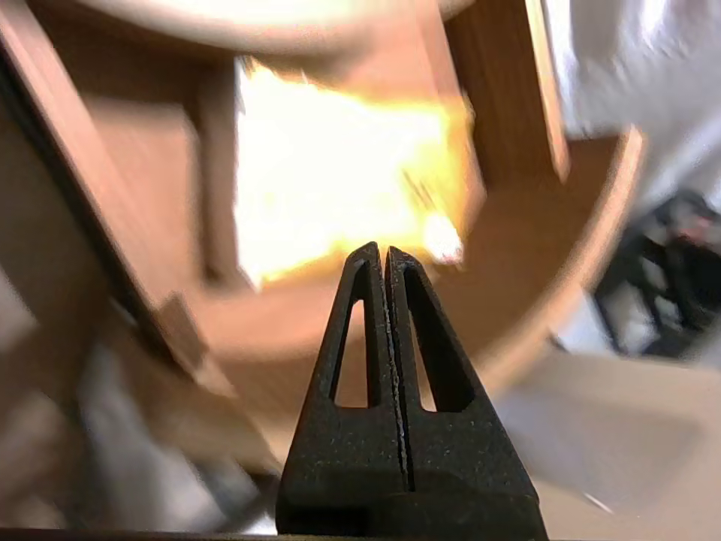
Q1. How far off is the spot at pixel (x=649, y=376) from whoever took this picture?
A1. 0.270 metres, roughly.

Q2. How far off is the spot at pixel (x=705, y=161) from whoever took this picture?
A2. 0.534 metres, roughly.

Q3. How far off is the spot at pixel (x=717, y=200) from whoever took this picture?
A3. 0.529 metres, roughly.

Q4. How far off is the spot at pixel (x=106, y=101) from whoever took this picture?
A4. 0.215 metres, roughly.

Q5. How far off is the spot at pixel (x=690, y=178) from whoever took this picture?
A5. 0.543 metres, roughly.

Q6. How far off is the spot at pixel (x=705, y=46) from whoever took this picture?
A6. 0.511 metres, roughly.

